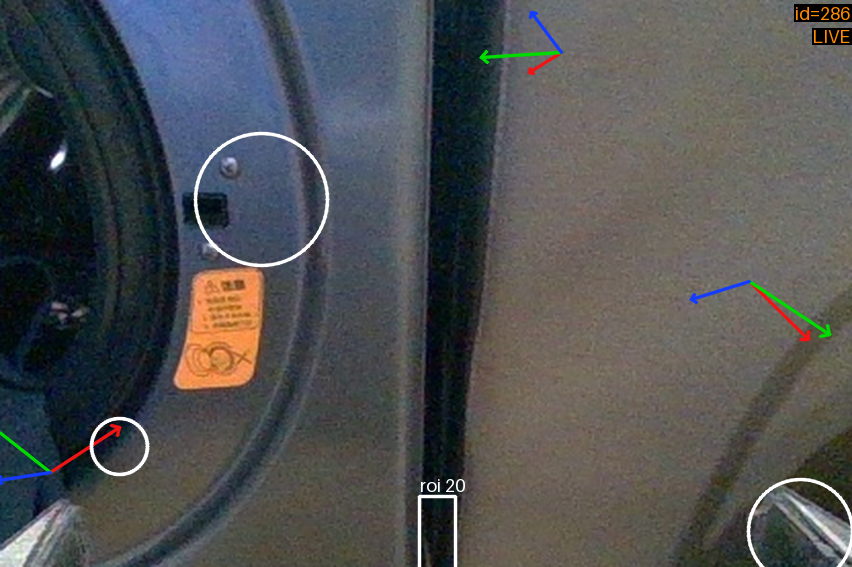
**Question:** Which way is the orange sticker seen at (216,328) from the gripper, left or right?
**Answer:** left

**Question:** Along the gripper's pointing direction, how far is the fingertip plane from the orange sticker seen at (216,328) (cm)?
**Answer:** 23.3 cm

